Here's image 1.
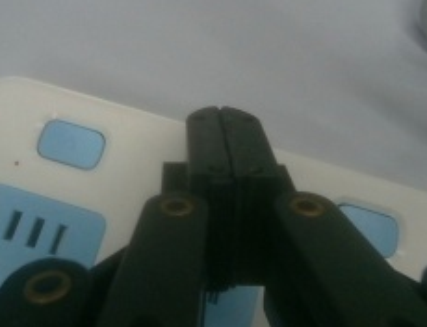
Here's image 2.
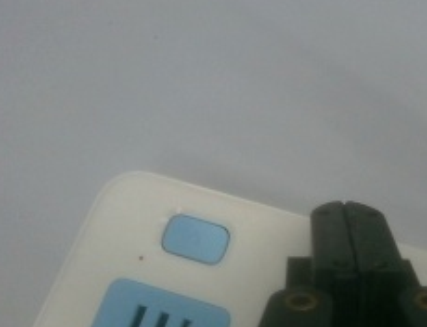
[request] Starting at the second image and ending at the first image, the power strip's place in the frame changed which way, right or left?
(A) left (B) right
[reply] A
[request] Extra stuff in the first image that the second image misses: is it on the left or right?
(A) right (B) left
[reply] A
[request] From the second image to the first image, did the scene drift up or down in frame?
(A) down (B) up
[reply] B
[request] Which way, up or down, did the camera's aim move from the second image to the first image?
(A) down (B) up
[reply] A
